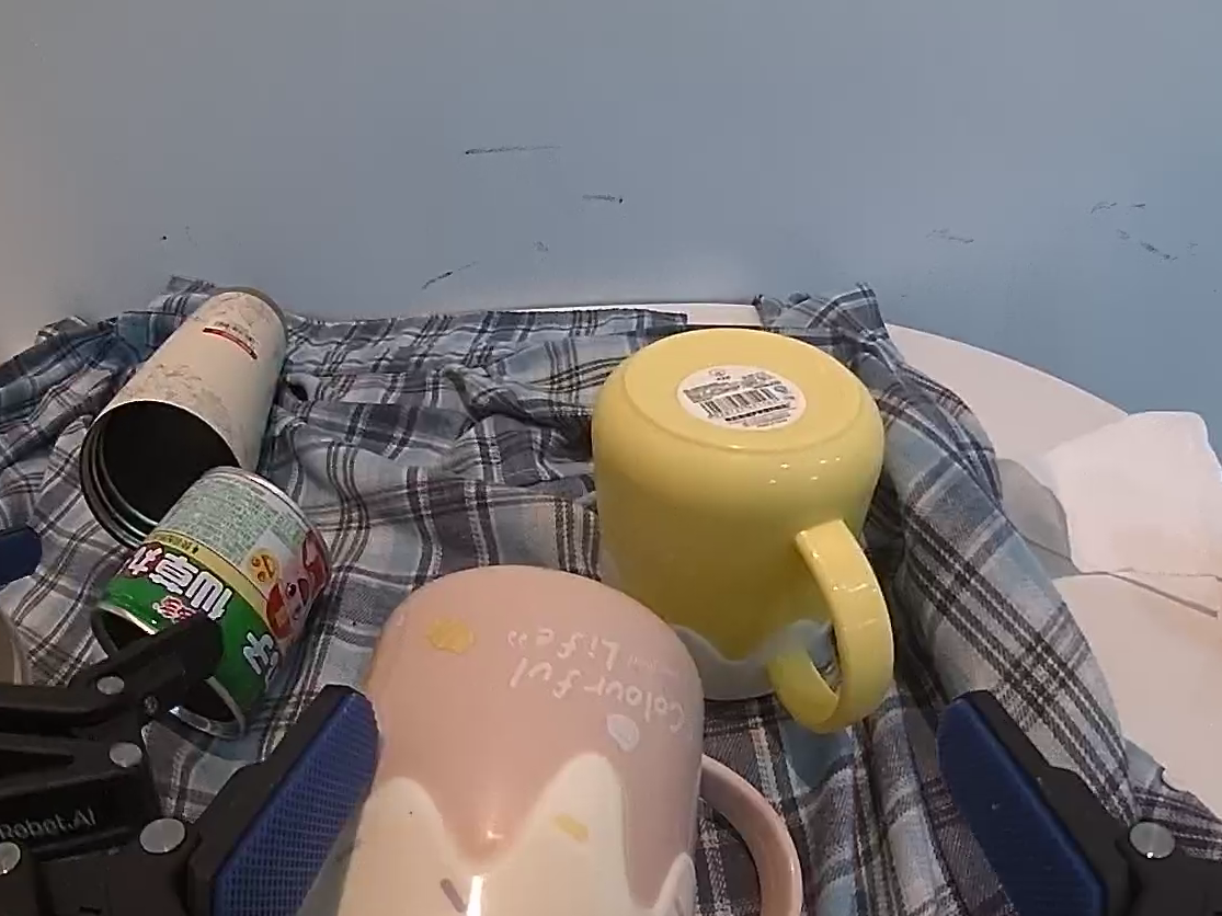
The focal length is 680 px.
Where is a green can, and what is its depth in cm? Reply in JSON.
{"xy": [237, 556], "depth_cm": 18.1}
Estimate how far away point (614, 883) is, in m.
0.10
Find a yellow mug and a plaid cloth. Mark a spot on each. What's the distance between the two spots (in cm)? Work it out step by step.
Yellow mug: pixel (737, 447), depth ≈ 16.1 cm
Plaid cloth: pixel (432, 443), depth ≈ 29.9 cm
Offset in the image plane ≈ 12.2 cm
Depth offset = 29.9 - 16.1 = 13.8 cm
Total distance = sqrt(offset in the image plane^2 + depth offset^2) = sqrt(12.2^2 + 13.8^2) = 18.4 cm
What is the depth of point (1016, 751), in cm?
8.3
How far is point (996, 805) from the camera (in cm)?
8.2
